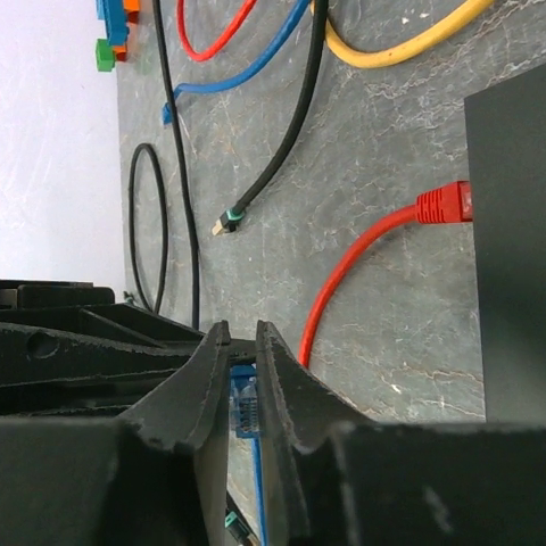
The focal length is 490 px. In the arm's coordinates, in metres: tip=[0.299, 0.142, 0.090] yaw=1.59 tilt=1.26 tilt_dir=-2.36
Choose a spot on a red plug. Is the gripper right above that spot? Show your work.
Red plug: pixel (444, 205)
Where the gripper would land: (452, 307)
Gap right in the image ~ 0.012 m
Gap up in the image ~ 0.038 m
Image right, in the arm's axes = (cos(yaw), sin(yaw)) = (cos(1.59), sin(1.59)) = (-0.019, 1.000)
Image up, in the arm's axes = (-sin(yaw), cos(yaw)) = (-1.000, -0.019)
Move = gap right * image right + gap up * image up = 0.012 * (-0.019, 1.000) + 0.038 * (-1.000, -0.019) = (-0.038, 0.011) m
New position = tip + move = (0.299, 0.142) + (-0.038, 0.011) = (0.261, 0.153) m
Distance to move = sqrt((-0.038)**2 + 0.011**2) = 0.040 m
Lined up (within 0.02 m)? 0.040 >= 0.02, so no
